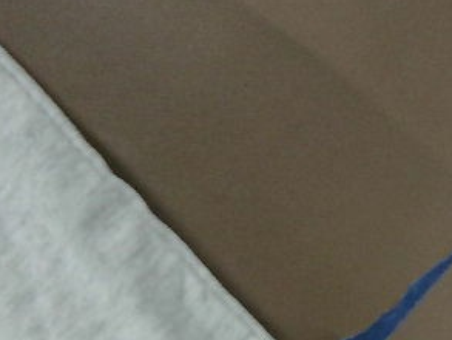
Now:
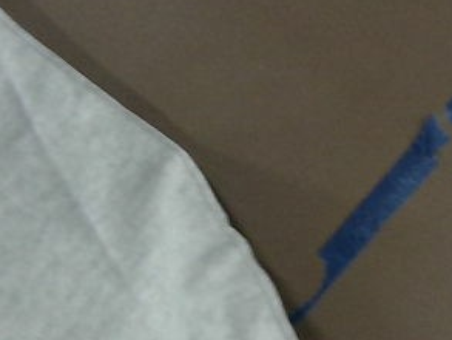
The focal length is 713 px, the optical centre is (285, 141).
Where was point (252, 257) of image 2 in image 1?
moved
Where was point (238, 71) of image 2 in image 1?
[372, 0]
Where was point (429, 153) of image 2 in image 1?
out of view
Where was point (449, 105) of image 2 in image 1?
out of view
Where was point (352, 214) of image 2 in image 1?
out of view
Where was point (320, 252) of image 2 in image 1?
out of view
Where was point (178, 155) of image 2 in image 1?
moved
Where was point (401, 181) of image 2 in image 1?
out of view
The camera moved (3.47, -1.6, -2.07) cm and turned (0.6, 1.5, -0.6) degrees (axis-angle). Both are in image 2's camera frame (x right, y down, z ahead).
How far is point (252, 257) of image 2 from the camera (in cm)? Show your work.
In image 1: it moved, so can't triangulate
Estimated depth ≈ 21.9 cm
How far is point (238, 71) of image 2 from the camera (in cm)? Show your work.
In image 1: (372, 0)
Lens distortion: small
Without the rotation = (372, 0) rotated by (-0.6, -1.5, 0.6) degrees = (354, 9)
Shift in x = 354 - 238 = 116 px
Pixels from centre = 354 - 285 = 69 px
Depth = (focal length × move right - pixels from centre × move ahead) / shift = (713 × 3.47 - 69 × (-2.07)) / 116 = (2474.11 - (-142.83)) / 116 = 2616.94 / 116 = 22.6 cm
